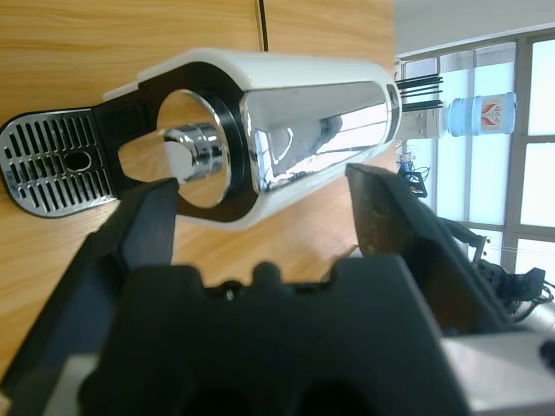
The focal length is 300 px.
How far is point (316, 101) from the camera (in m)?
0.173
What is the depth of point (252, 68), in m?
0.145
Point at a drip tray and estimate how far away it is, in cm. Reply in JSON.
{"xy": [49, 151], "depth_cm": 23.4}
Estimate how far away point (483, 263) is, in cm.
41.9
